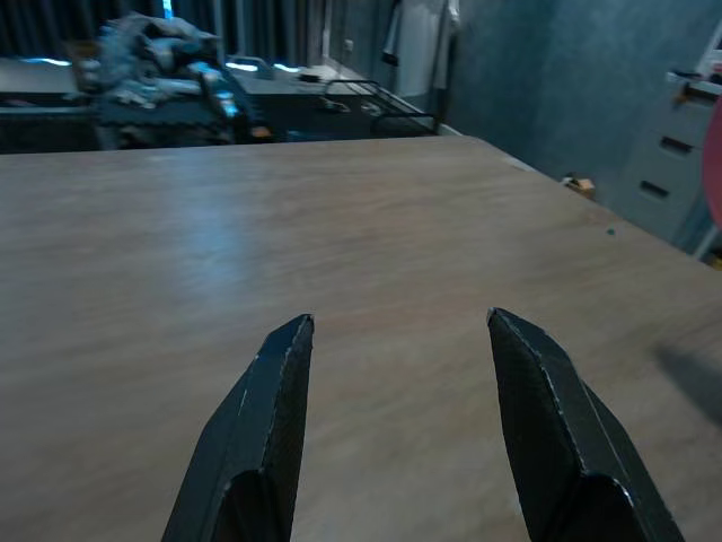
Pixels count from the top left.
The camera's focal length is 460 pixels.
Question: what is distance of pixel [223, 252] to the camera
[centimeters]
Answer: 43.8 cm

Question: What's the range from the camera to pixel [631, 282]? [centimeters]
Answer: 45.9 cm

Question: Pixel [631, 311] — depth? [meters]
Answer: 0.418 m

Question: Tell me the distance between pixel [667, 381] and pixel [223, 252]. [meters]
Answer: 0.380 m

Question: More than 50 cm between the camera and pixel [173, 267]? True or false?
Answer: False

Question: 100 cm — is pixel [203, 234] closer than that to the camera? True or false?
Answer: True

